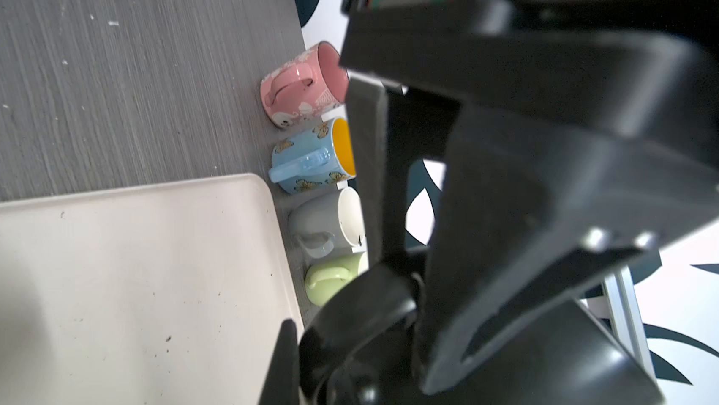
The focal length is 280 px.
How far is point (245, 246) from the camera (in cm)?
35.9
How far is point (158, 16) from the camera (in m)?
0.323
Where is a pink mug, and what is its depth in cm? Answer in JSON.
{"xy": [304, 87], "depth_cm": 39.4}
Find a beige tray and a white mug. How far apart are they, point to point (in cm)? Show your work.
Beige tray: pixel (115, 301), depth: about 23.7 cm
White mug: pixel (327, 225), depth: about 38.6 cm
Difference across the image: about 17.9 cm
Depth difference = 38.6 - 23.7 = 14.9 cm
Distance = sqrt(difference across the image^2 + depth difference^2) = sqrt(17.9^2 + 14.9^2) = 23.3 cm
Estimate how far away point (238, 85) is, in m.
0.408
